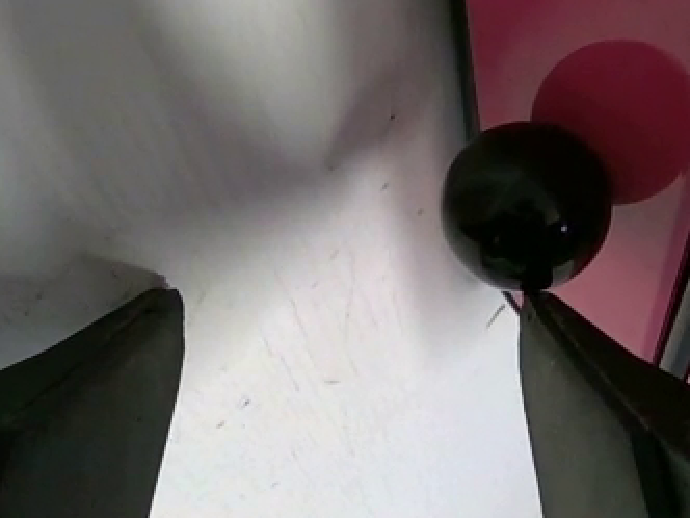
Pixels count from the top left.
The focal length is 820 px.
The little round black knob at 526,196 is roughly 29 millimeters across.
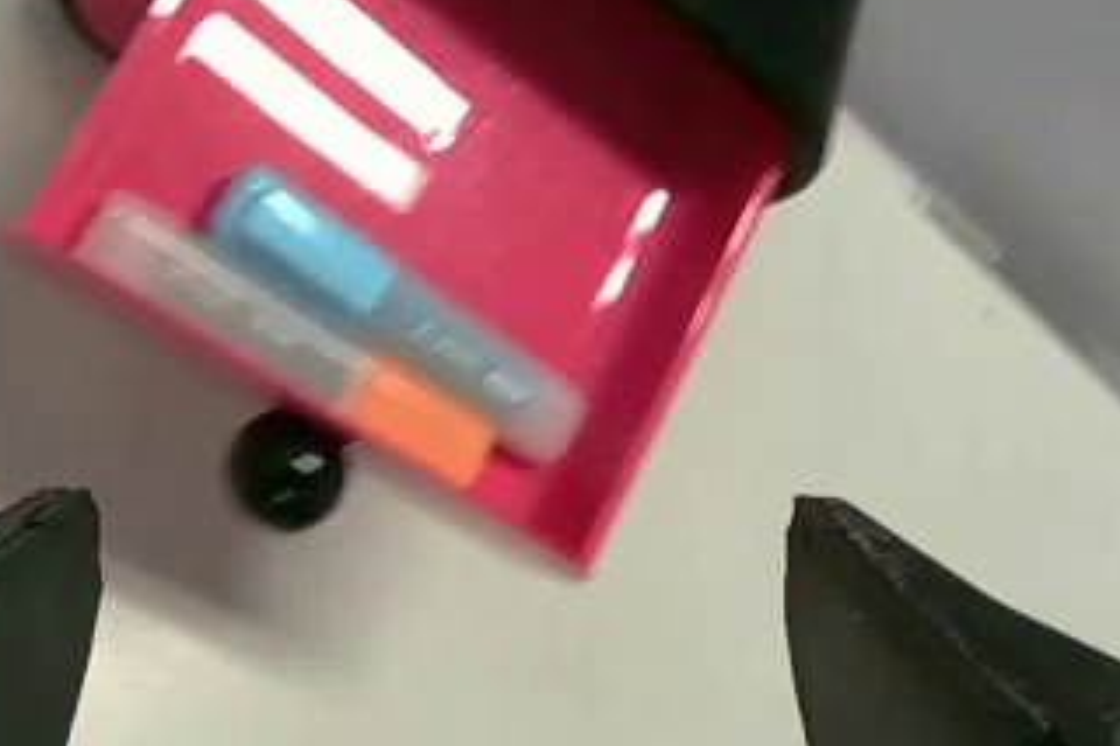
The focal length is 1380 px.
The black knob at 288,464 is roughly 27 millimeters across.
